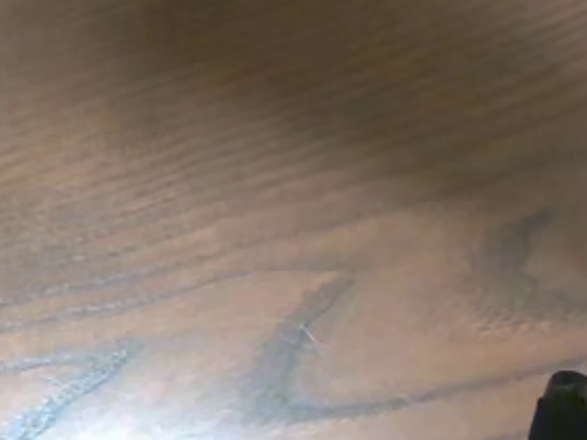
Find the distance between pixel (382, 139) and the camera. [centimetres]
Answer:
27.0 centimetres
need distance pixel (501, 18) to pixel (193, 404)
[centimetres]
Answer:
18.6 centimetres
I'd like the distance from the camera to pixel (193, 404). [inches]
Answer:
10.0 inches
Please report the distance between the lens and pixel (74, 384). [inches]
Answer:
9.7 inches
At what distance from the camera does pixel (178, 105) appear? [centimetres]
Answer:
25.8 centimetres
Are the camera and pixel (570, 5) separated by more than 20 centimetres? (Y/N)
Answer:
Y
